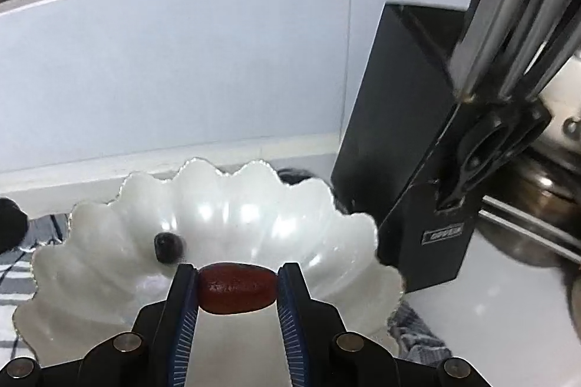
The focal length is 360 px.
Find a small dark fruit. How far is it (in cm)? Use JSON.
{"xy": [168, 246], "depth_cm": 32.8}
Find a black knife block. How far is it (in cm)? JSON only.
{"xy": [427, 148], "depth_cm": 20.5}
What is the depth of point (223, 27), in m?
0.331
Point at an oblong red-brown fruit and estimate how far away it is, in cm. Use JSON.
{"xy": [237, 287], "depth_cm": 12.0}
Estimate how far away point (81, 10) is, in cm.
29.7
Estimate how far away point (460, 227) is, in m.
0.262
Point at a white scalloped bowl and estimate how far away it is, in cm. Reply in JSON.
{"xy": [291, 207], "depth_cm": 33.2}
